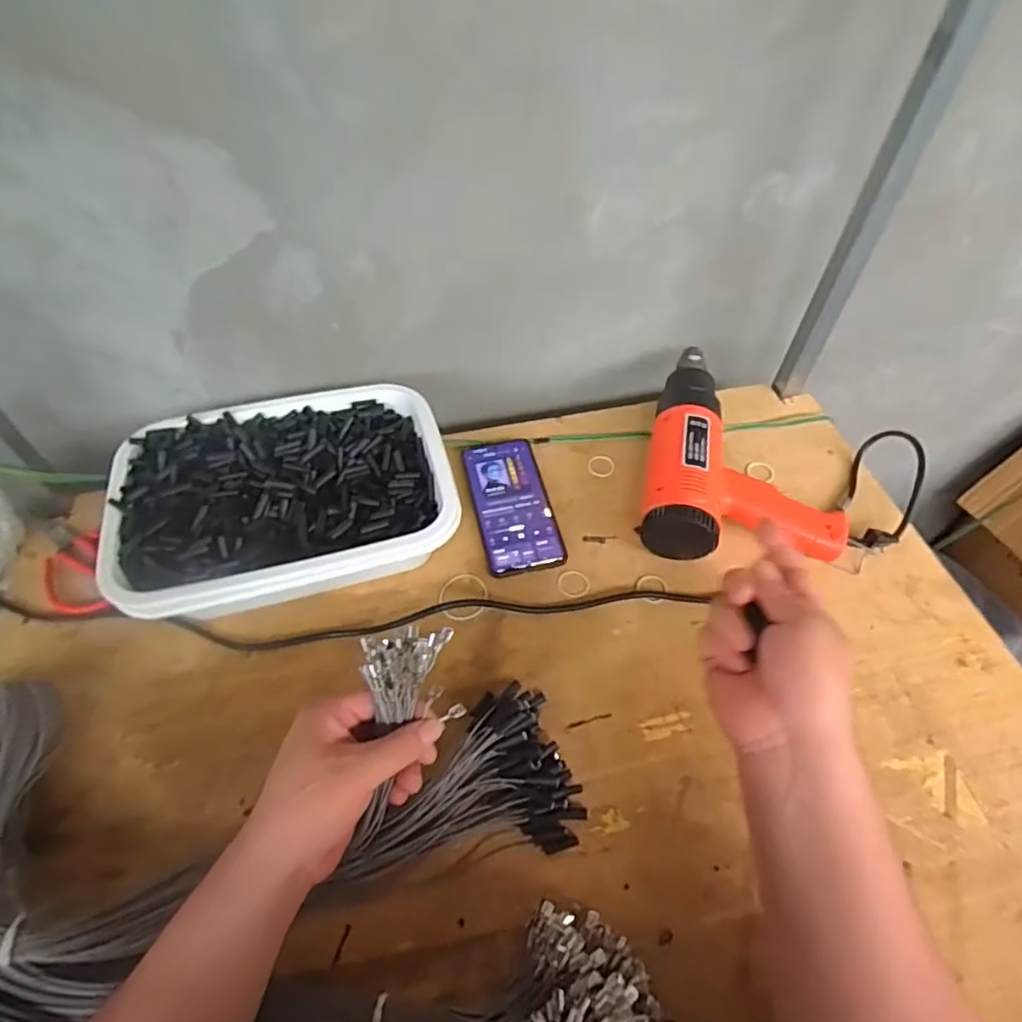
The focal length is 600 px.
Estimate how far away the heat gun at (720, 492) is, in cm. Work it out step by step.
Edge pixels: (669, 374), (835, 561)
Physical span across the line of sight ≈ 26.0 cm
Span in pixels = √((835 - 669)² + (561 - 374)²) = 250 px
Distance from the camera = focal length · physical span / span in pixels = 600 · 26.0 / 250 = 62.4 cm
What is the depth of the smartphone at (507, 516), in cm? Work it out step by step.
Edge pixels: (498, 442), (530, 571)
Physical span across the line of sight ≈ 13.7 cm
Span in pixels = √((530 - 498)² + (571 - 442)²) = 133 px
Distance from the camera = focal length · physical span / span in pixels = 600 · 13.7 / 133 = 61.8 cm
